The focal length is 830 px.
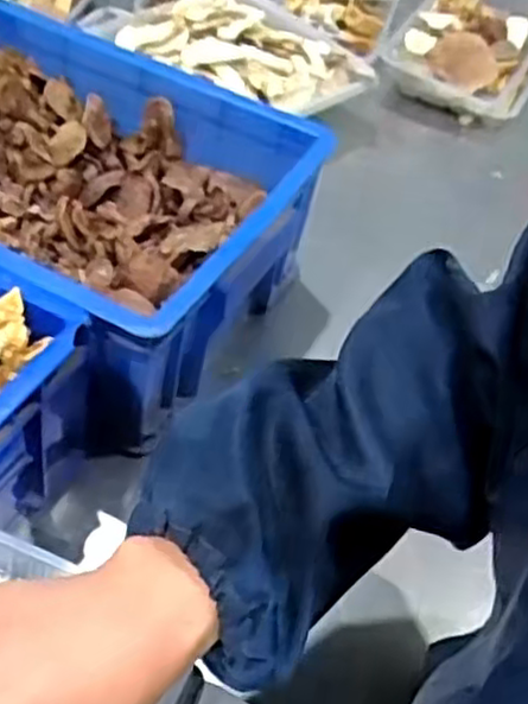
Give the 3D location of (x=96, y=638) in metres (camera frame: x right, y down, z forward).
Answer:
(-0.058, 0.100, 0.279)

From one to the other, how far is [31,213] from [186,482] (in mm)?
412

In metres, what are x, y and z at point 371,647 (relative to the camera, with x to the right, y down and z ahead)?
(0.066, 0.181, 0.501)

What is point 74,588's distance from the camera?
11.82 inches

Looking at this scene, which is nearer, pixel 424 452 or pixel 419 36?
pixel 424 452

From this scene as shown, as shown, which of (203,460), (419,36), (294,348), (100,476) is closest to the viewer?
(203,460)

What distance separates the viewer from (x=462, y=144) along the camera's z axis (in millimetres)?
923

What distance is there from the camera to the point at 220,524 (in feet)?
0.95

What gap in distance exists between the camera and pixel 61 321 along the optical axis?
475 millimetres

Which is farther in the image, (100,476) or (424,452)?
(100,476)

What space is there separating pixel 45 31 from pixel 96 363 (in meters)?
0.34

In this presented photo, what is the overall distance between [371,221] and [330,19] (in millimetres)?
326

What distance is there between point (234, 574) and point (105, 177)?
18.12 inches

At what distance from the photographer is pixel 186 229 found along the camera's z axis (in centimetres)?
61.1

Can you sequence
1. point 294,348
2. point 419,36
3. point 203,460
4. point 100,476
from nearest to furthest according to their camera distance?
point 203,460 → point 100,476 → point 294,348 → point 419,36

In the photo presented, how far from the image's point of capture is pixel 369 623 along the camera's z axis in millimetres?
508

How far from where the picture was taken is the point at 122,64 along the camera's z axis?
69.5 cm

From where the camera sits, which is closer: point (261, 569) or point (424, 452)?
point (261, 569)

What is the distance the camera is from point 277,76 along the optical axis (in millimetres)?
828

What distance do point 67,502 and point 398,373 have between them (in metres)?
0.27

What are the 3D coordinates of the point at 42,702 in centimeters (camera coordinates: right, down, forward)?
(-7.3, 11.5, 25.8)

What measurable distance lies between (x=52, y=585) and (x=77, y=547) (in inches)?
8.55

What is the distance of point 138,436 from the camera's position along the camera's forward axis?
0.56 m
